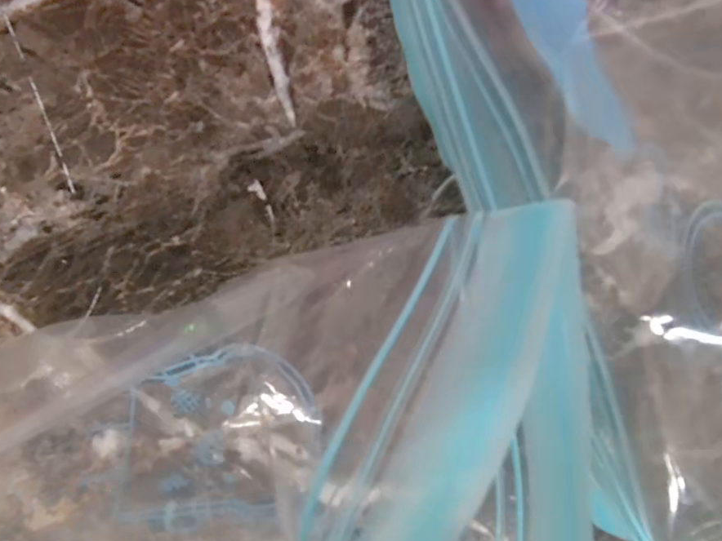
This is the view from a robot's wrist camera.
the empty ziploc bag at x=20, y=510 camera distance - 14 cm
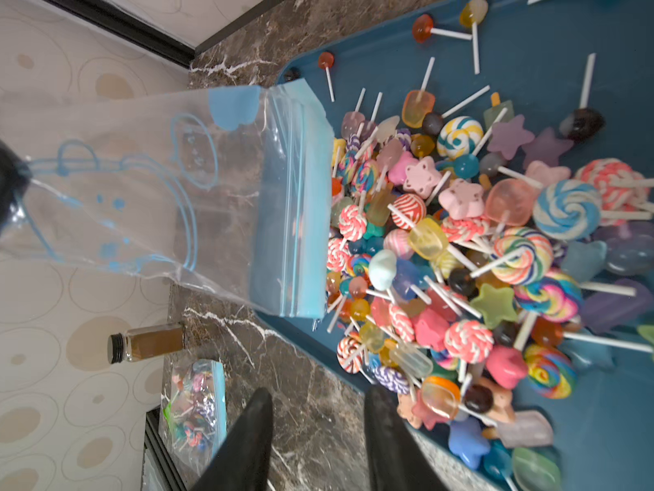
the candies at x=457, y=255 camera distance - 16 cm
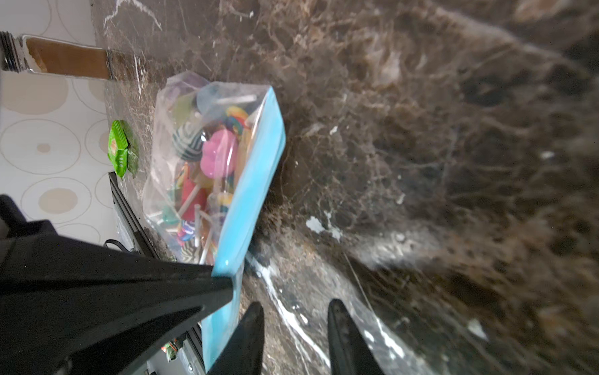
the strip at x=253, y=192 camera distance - 10 cm
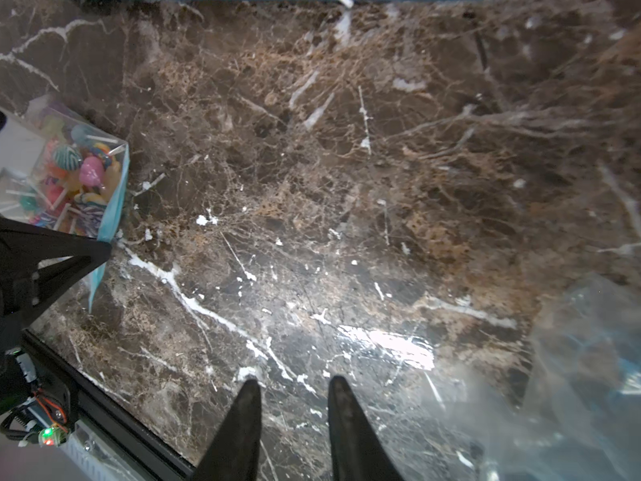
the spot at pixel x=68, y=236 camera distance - 19 cm
